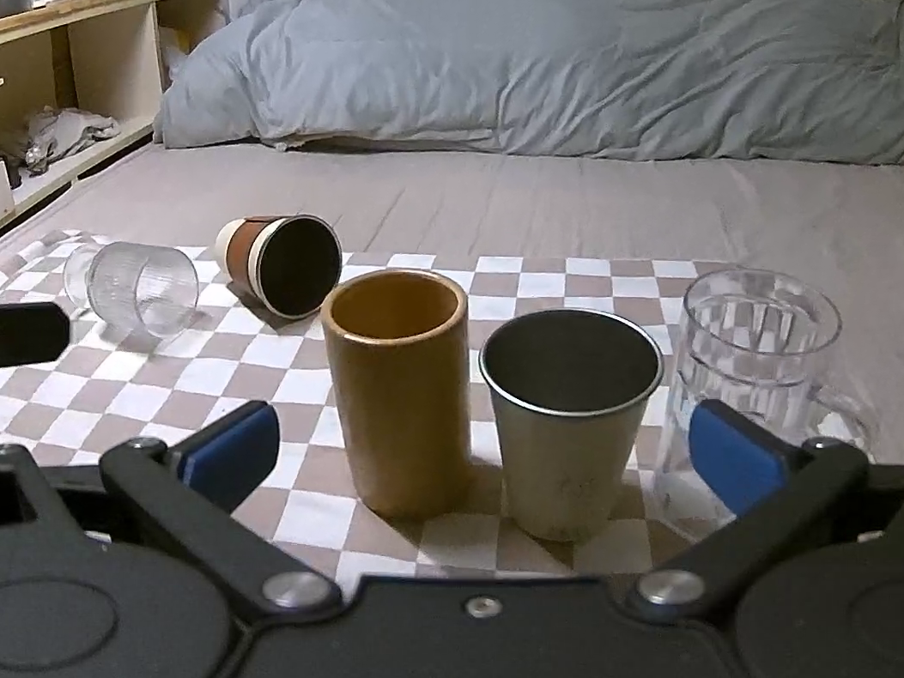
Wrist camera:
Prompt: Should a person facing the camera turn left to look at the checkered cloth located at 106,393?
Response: No

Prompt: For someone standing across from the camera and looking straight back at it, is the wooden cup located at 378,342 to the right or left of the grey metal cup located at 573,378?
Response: Right

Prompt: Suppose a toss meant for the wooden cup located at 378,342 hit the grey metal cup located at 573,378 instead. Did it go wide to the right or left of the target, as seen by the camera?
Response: Right

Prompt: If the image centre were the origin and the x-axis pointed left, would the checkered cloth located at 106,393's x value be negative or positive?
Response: Positive

